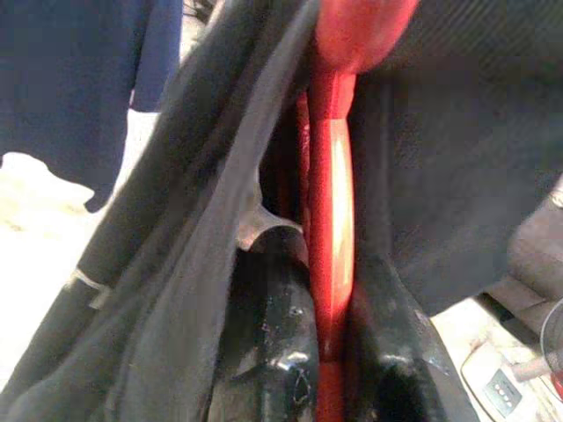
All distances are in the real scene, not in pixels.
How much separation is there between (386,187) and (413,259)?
0.108 feet

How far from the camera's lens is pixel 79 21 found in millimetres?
483

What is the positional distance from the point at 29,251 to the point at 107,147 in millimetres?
360

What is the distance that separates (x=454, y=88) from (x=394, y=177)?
0.094ft

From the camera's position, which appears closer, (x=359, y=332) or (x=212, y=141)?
(x=359, y=332)

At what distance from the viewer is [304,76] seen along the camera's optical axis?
0.068m

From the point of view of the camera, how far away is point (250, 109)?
6.7 centimetres

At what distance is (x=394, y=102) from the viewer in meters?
0.089

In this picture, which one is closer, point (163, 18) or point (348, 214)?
point (348, 214)

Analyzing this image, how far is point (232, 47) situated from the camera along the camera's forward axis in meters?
0.077

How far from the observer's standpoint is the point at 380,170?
0.101 meters

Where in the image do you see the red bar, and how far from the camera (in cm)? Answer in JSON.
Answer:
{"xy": [330, 238], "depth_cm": 6.6}

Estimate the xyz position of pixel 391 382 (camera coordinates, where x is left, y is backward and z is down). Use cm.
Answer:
(-1.7, -5.5, 2.6)

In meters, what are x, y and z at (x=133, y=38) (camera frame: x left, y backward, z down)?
(0.215, -0.507, -0.251)

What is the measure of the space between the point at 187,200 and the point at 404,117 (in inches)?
2.31

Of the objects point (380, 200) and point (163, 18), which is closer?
point (380, 200)

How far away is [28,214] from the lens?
0.827 metres

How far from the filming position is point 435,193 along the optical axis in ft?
0.349
